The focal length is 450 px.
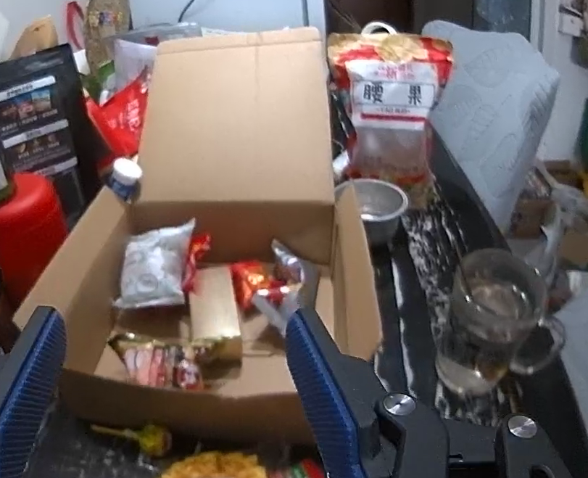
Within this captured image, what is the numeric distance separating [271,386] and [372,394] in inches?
12.69

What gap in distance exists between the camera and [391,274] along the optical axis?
526 mm

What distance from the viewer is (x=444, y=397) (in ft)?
1.27

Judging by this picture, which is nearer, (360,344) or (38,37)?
(360,344)

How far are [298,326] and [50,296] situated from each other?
0.30m

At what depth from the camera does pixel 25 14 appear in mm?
659

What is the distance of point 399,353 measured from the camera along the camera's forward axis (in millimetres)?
431

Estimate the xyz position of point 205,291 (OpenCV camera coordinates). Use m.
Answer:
(-0.087, 0.053, 0.438)

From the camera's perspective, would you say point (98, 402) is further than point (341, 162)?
No

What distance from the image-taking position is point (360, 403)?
8.9 centimetres

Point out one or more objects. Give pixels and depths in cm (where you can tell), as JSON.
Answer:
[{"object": "glass mug", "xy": [490, 318]}, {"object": "open cardboard box", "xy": [69, 267], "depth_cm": 36.8}, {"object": "cashew bag", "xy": [392, 122], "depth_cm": 56.4}, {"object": "stick", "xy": [153, 439], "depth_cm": 32.1}, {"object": "metal bowl", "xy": [378, 209]}]

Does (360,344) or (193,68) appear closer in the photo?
(360,344)

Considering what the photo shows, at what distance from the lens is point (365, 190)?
59.6cm

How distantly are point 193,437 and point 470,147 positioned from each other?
0.69 meters

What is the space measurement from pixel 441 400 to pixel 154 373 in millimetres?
259

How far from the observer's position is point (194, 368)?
0.35m

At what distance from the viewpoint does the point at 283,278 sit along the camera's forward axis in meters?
0.48

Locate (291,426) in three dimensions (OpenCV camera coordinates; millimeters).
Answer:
(5, 145, 327)
